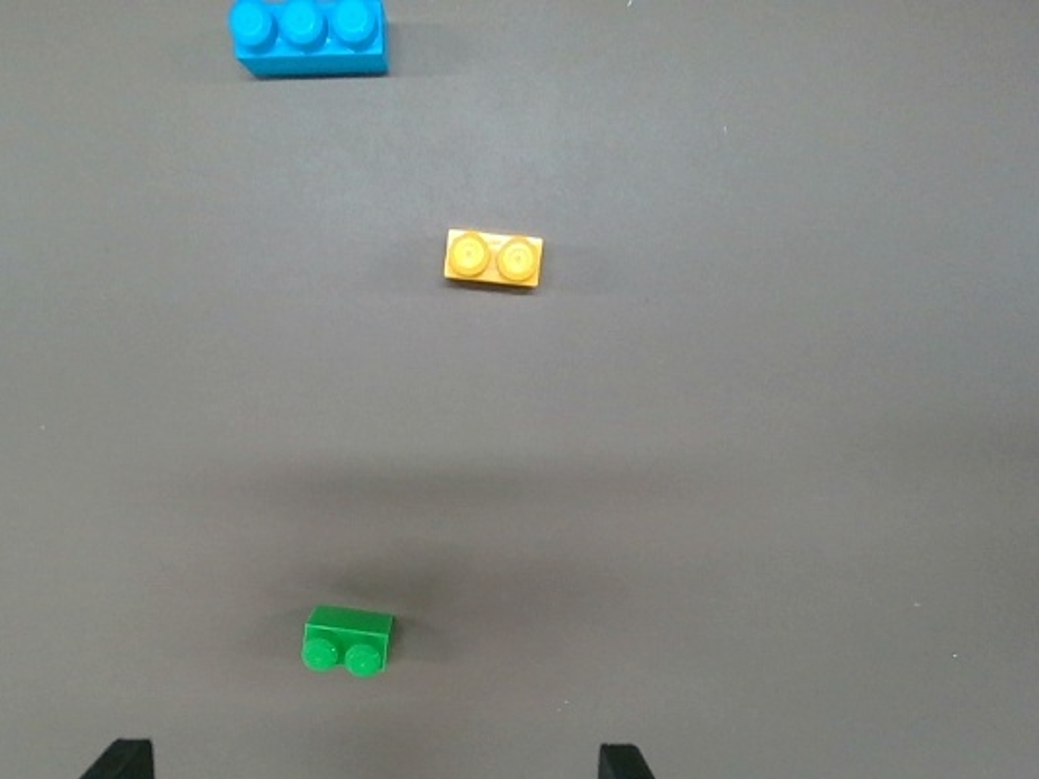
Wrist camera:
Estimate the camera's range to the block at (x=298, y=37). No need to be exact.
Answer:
46 cm
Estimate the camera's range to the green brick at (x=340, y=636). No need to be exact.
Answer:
56 cm
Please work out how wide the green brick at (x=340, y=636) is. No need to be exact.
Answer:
4 cm
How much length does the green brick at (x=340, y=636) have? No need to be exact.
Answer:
6 cm
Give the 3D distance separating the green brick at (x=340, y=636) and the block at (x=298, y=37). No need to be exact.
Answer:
40 cm
